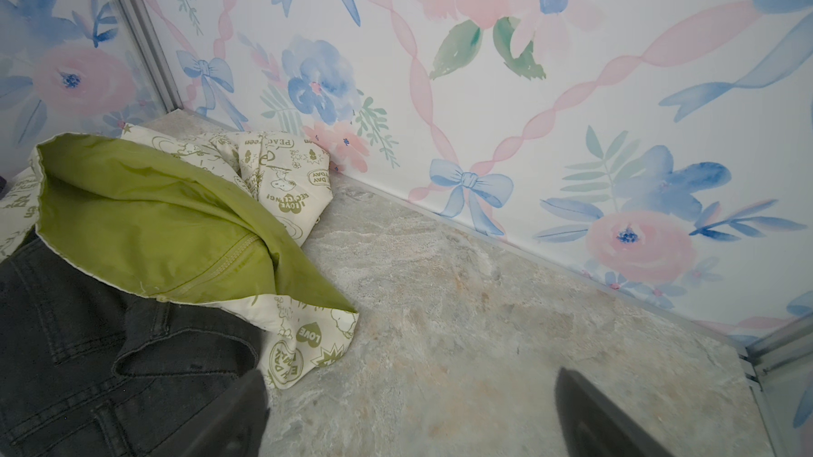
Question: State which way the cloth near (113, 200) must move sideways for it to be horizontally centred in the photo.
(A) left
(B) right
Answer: B

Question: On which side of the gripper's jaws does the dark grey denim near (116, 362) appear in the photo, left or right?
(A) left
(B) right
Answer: A

